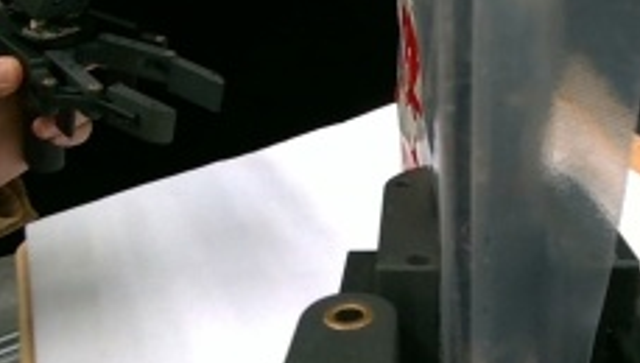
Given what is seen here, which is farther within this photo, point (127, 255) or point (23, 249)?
point (23, 249)

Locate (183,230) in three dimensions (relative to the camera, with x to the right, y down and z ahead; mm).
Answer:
(-117, 43, 561)

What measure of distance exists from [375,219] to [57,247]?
27.8 cm

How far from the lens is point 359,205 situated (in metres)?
0.549

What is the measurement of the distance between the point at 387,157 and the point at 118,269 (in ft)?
0.850

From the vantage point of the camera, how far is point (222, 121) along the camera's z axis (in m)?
1.233

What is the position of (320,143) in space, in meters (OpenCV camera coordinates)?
(0.003, -0.039, 0.644)

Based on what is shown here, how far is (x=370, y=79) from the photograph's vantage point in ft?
4.472

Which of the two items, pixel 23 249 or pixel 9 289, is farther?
pixel 9 289

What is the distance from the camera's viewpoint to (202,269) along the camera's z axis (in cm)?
51.3

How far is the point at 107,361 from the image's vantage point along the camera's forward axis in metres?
0.452

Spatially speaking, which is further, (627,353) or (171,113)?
(171,113)

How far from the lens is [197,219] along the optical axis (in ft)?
1.871

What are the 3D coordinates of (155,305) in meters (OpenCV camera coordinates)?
(-0.122, 0.094, 0.488)

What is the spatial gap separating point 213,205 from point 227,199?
13 millimetres

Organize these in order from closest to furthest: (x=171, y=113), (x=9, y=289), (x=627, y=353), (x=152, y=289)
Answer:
(x=627, y=353), (x=171, y=113), (x=152, y=289), (x=9, y=289)

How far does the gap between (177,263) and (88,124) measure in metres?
0.131

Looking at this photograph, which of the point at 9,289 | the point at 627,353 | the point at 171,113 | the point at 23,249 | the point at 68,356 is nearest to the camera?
the point at 627,353

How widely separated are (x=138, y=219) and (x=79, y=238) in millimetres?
50

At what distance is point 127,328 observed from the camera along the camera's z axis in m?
0.474

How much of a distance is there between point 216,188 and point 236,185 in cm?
1.8

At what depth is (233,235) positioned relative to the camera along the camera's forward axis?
542 mm

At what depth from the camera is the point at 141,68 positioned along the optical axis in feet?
1.430
